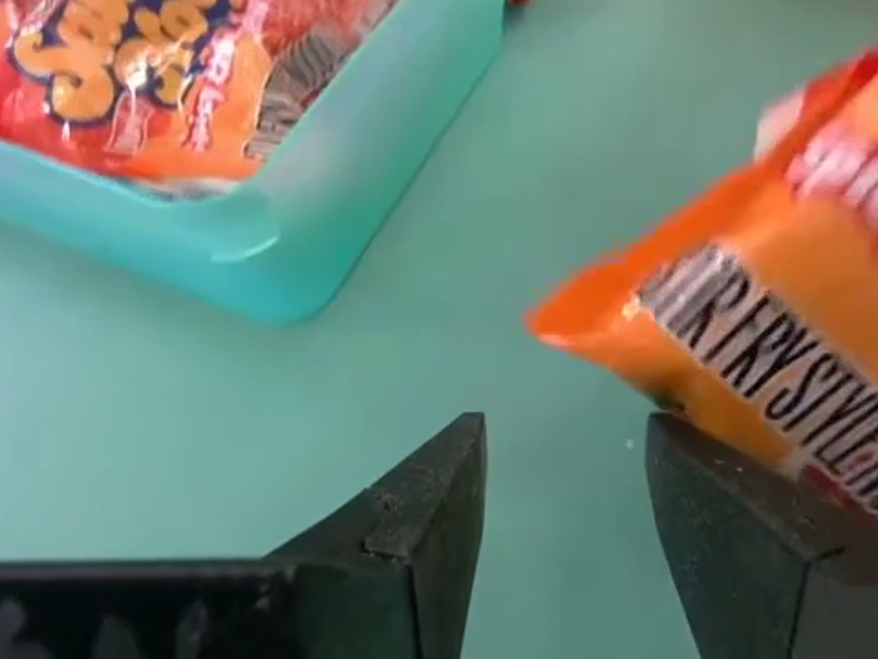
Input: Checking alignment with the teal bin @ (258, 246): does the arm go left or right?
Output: left
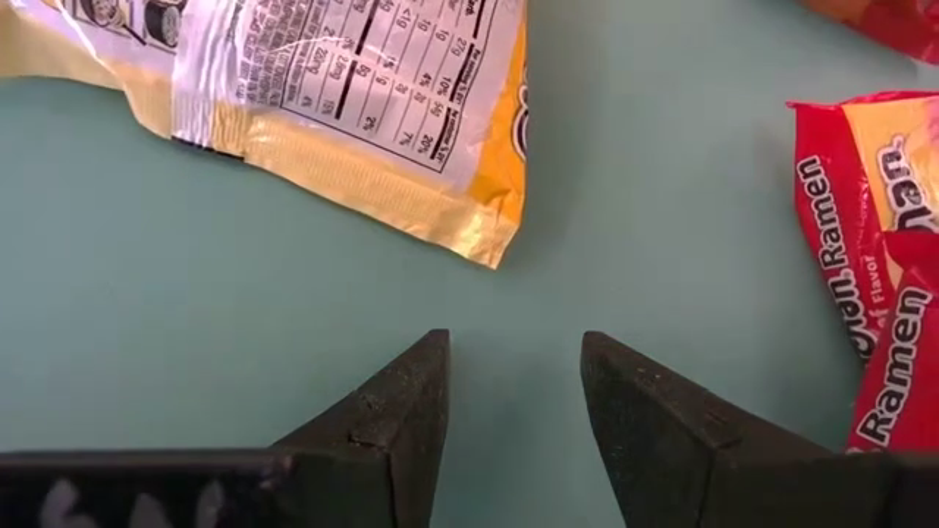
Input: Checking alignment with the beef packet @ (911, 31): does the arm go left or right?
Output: right
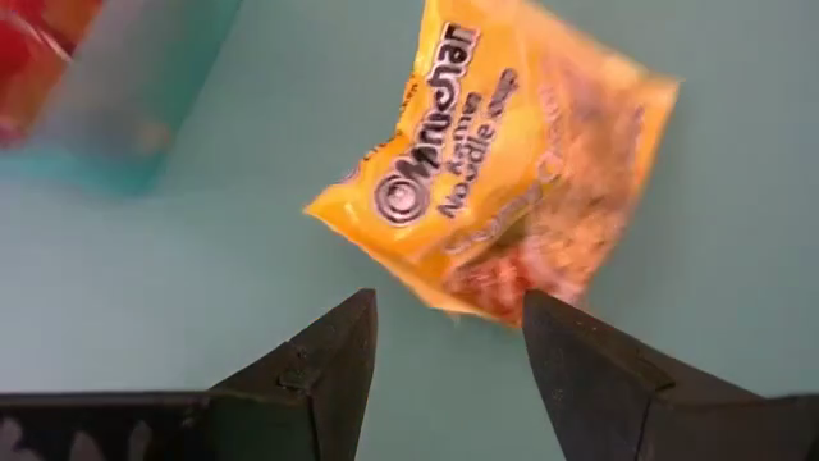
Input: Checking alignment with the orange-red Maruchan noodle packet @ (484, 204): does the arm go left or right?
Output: right
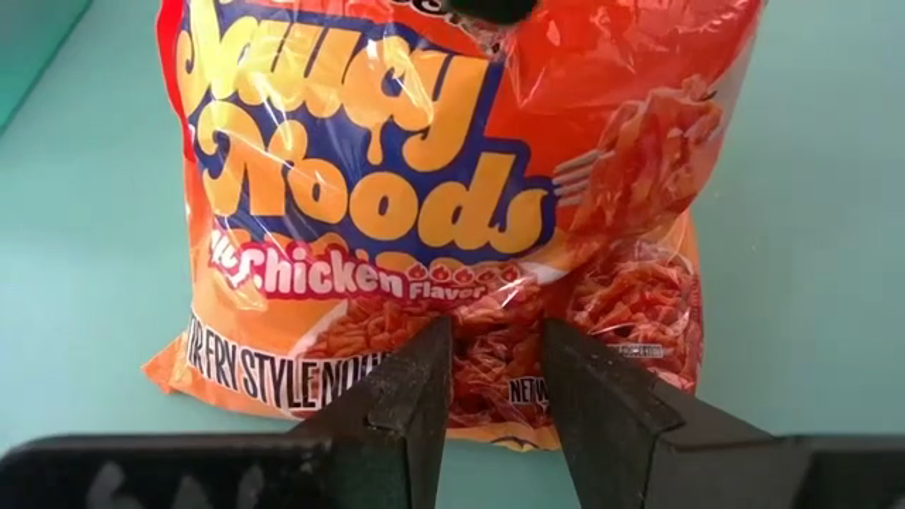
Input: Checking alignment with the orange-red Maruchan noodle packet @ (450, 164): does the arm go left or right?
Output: left
